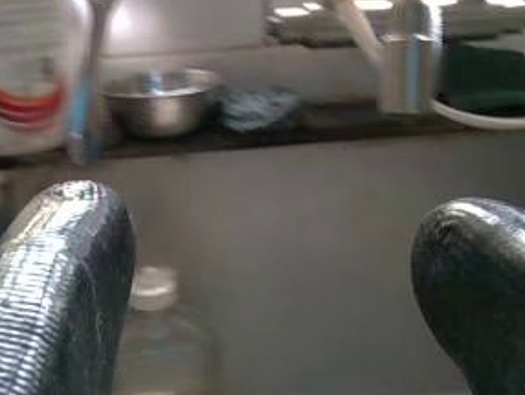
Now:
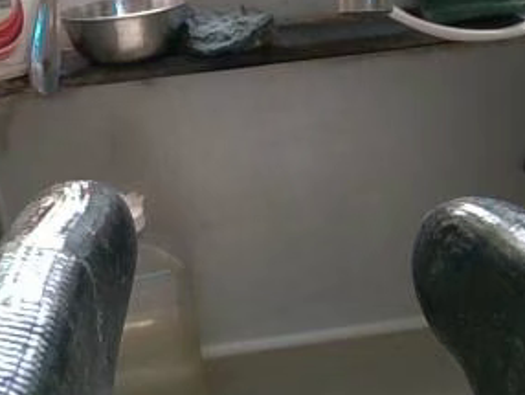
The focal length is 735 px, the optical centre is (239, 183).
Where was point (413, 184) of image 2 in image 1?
hidden
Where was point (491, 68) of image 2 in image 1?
[514, 155]
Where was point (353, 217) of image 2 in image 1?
[376, 295]
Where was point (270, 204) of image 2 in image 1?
[295, 279]
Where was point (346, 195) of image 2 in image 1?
[369, 273]
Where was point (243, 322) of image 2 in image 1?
out of view
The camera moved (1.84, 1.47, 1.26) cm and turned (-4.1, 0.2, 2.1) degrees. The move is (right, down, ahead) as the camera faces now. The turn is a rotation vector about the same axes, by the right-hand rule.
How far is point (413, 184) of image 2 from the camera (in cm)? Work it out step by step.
In image 1: hidden, so can't triangulate
Estimated depth ≈ 54.0 cm
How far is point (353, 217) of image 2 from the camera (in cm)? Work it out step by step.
In image 1: (376, 295)
Lens distortion: small
Corrected for the turn = (376, 295) rotated by (4.1, -0.2, -2.1) degrees = (375, 237)
Shift in x = 375 − 353 = 22 px
Pixels from centre = 375 − 239 = 136 px
Depth = (focal length × move right − pixels from centre × move ahead) ÷ shift = (735 × 1.84 − 136 × 1.26) ÷ 22 = (1352.4 − 171.36) ÷ 22 = 1181.04 ÷ 22 = 53.7 cm
